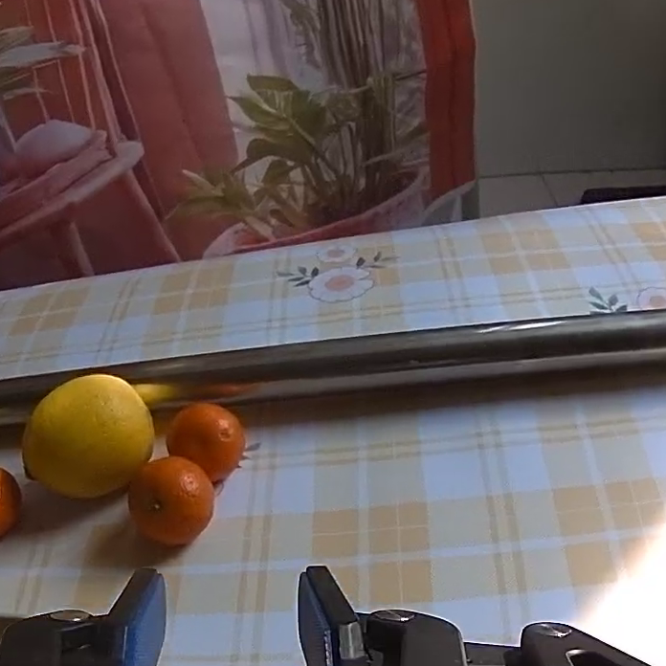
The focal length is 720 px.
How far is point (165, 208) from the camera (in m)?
0.814
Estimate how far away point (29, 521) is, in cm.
34.9
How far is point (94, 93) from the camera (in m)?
0.690
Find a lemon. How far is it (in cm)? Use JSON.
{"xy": [89, 434], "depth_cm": 31.9}
